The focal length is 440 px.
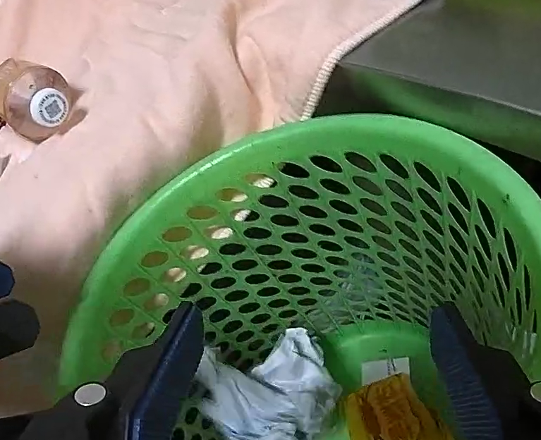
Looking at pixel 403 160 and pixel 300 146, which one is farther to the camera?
pixel 300 146

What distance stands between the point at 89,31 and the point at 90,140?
302mm

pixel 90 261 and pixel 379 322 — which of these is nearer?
pixel 90 261

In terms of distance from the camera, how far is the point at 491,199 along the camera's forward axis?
19.2cm

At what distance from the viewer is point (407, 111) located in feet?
0.771

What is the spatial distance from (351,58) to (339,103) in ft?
0.110

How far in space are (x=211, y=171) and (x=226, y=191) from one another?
0.018 meters

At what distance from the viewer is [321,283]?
36.2 cm

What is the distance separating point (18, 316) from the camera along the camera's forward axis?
12.8cm

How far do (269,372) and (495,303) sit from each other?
17.1 centimetres

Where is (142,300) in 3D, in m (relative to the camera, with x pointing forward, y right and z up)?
(0.278, -0.085, -0.054)

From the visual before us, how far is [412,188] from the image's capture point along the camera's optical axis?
0.253 metres

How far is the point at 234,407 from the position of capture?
0.948 ft

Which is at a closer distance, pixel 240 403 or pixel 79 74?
pixel 240 403

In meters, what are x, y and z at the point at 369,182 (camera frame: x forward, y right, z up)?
(0.275, 0.064, 0.024)

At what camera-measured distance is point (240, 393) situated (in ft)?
0.968

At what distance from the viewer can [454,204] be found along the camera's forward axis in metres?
0.228

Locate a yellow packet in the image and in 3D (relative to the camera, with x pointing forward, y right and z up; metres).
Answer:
(403, 429), at (0.270, 0.090, -0.149)
